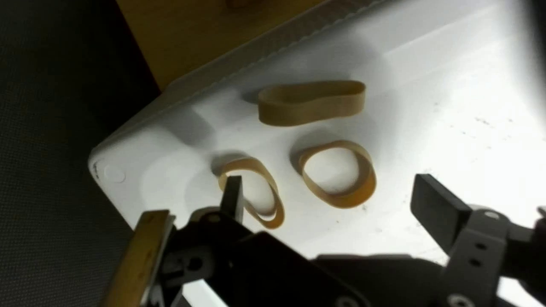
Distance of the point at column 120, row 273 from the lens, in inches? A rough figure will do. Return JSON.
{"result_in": 3}
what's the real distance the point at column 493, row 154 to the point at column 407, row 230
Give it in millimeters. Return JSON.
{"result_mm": 68}
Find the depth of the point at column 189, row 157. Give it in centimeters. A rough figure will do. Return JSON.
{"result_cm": 20}
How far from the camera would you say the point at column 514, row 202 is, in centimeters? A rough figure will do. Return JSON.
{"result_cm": 19}
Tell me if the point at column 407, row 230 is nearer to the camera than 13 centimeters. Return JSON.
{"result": false}
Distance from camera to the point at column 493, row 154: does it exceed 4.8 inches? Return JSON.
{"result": true}
